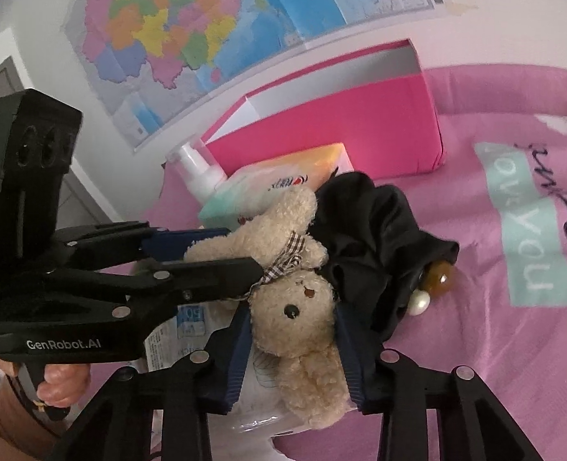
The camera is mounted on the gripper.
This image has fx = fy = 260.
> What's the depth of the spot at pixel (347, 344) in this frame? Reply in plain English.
The range from the camera to the spot at pixel (347, 344) is 0.087 m.
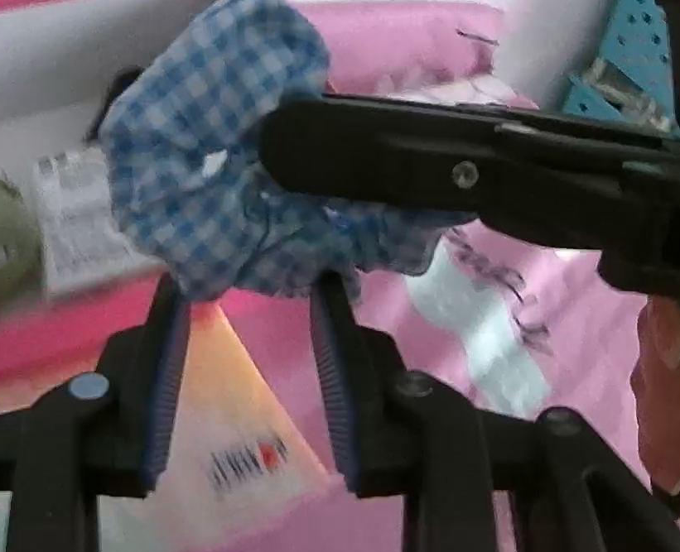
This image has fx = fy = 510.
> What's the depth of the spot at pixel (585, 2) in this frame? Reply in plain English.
The range from the camera to the spot at pixel (585, 2) is 0.629 m.
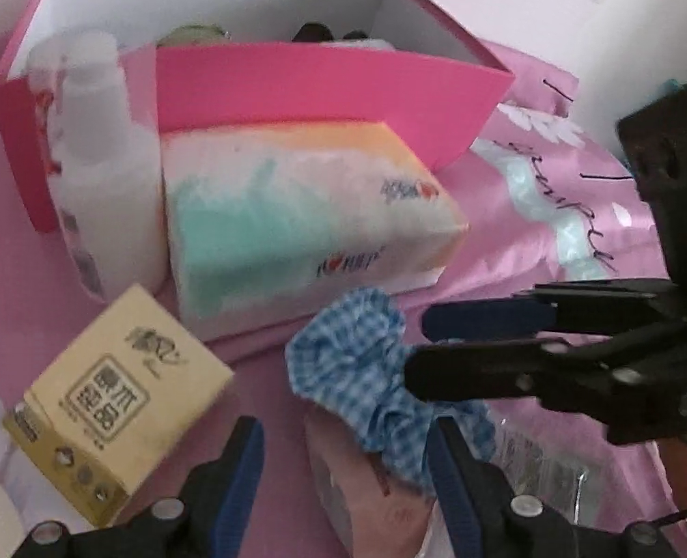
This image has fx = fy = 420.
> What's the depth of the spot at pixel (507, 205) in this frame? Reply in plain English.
The range from the camera to the spot at pixel (507, 205) is 0.294 m.
